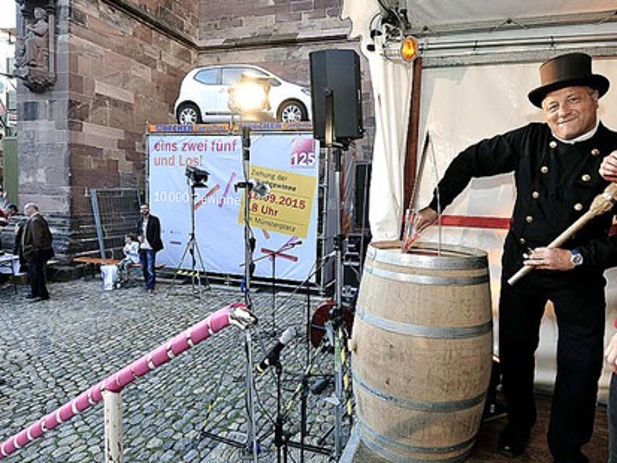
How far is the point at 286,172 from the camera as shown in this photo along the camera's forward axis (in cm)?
822

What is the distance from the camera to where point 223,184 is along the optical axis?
8825mm

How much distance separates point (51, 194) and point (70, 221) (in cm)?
71

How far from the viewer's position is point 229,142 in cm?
873

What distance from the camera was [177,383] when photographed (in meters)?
4.18

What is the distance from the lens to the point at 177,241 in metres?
9.41

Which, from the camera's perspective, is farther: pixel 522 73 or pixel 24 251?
pixel 24 251

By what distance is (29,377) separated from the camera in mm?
4387

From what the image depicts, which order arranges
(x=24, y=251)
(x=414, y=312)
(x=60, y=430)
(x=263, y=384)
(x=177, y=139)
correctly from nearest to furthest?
(x=414, y=312)
(x=60, y=430)
(x=263, y=384)
(x=24, y=251)
(x=177, y=139)

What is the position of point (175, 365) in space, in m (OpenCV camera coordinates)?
(-1.36, 1.38, 4.61)

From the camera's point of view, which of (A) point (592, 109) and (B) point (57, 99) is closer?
(A) point (592, 109)

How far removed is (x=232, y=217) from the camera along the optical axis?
29.0 feet

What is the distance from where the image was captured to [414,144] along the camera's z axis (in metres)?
3.22

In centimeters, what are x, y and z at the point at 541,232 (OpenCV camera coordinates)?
(106, 1, 200)

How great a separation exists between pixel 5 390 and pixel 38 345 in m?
1.29

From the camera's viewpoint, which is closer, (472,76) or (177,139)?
(472,76)

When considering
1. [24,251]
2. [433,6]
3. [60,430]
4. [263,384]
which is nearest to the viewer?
[433,6]

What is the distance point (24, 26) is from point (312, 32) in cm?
679

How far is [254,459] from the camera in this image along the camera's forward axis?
246 cm

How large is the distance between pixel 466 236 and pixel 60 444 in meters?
3.24

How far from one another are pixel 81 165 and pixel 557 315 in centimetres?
981

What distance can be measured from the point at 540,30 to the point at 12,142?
1830 centimetres

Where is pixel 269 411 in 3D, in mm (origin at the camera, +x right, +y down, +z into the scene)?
(-309, 1461, 3592)
